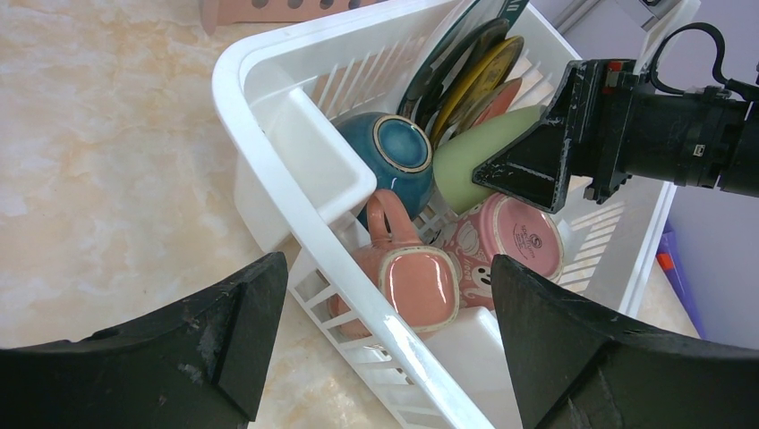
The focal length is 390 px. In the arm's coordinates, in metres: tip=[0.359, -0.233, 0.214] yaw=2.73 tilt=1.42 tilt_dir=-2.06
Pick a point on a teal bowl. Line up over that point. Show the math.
Teal bowl: pixel (383, 136)
Where the gripper would land: (337, 301)
Error right in the image ≈ 0.053 m
Error up in the image ≈ 0.175 m
Image right, in the arm's axes = (cos(yaw), sin(yaw)) = (cos(2.73), sin(2.73)) = (-0.916, 0.400)
Image up, in the arm's axes = (-sin(yaw), cos(yaw)) = (-0.400, -0.916)
Move = error right · image right + error up · image up = 0.053 · (-0.916, 0.400) + 0.175 · (-0.400, -0.916) = (-0.119, -0.139) m
New position = tip + move = (0.359, -0.233) + (-0.119, -0.139) = (0.240, -0.372) m
Distance to move = √((-0.119)² + (-0.139)²) = 0.183 m
Lined up before moving (within 0.02 m)? 0.183 ≥ 0.02, so no
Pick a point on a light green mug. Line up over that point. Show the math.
Light green mug: pixel (478, 143)
Where the gripper would land: (337, 301)
Error right in the image ≈ 0.121 m
Error up in the image ≈ 0.160 m
Image right, in the arm's axes = (cos(yaw), sin(yaw)) = (cos(2.73), sin(2.73)) = (-0.916, 0.400)
Image up, in the arm's axes = (-sin(yaw), cos(yaw)) = (-0.400, -0.916)
Move = error right · image right + error up · image up = 0.121 · (-0.916, 0.400) + 0.160 · (-0.400, -0.916) = (-0.175, -0.098) m
New position = tip + move = (0.359, -0.233) + (-0.175, -0.098) = (0.184, -0.331) m
Distance to move = √((-0.175)² + (-0.098)²) = 0.201 m
Lined up before moving (within 0.02 m)? 0.201 ≥ 0.02, so no
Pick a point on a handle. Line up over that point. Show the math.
Handle: pixel (386, 207)
Where the gripper would land: (337, 301)
Error right in the image ≈ 0.040 m
Error up in the image ≈ 0.080 m
Image right, in the arm's axes = (cos(yaw), sin(yaw)) = (cos(2.73), sin(2.73)) = (-0.916, 0.400)
Image up, in the arm's axes = (-sin(yaw), cos(yaw)) = (-0.400, -0.916)
Move = error right · image right + error up · image up = 0.040 · (-0.916, 0.400) + 0.080 · (-0.400, -0.916) = (-0.069, -0.057) m
New position = tip + move = (0.359, -0.233) + (-0.069, -0.057) = (0.290, -0.290) m
Distance to move = √((-0.069)² + (-0.057)²) = 0.089 m
Lined up before moving (within 0.02 m)? 0.089 ≥ 0.02, so no
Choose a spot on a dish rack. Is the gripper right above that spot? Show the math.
Dish rack: pixel (322, 71)
Where the gripper would land: (337, 301)
Error right in the image ≈ -0.016 m
Error up in the image ≈ 0.182 m
Image right, in the arm's axes = (cos(yaw), sin(yaw)) = (cos(2.73), sin(2.73)) = (-0.916, 0.400)
Image up, in the arm's axes = (-sin(yaw), cos(yaw)) = (-0.400, -0.916)
Move = error right · image right + error up · image up = -0.016 · (-0.916, 0.400) + 0.182 · (-0.400, -0.916) = (-0.058, -0.173) m
New position = tip + move = (0.359, -0.233) + (-0.058, -0.173) = (0.301, -0.406) m
Distance to move = √((-0.058)² + (-0.173)²) = 0.182 m
Lined up (within 0.02 m)? 0.182 ≥ 0.02, so no
